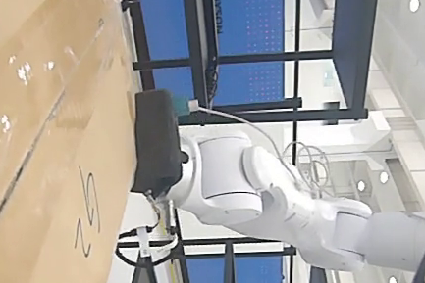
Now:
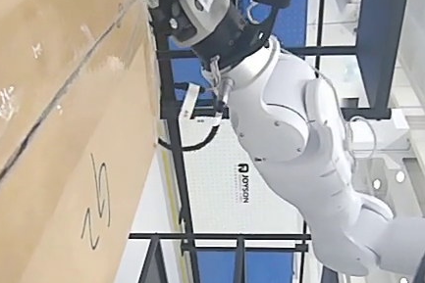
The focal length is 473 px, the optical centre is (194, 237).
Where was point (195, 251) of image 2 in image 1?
[184, 258]
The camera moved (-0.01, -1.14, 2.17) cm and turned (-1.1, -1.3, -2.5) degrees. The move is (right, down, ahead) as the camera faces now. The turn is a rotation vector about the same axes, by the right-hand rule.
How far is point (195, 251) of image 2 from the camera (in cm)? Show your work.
Same point in image 1: (184, 258)
Lens distortion: small
Corrected for the turn = (184, 258) rotated by (1.1, 1.3, 2.5) degrees = (194, 249)
Disparity in y = 249 - 251 = -2 px, too small to triangulate
Estimated depth: about 373.1 cm
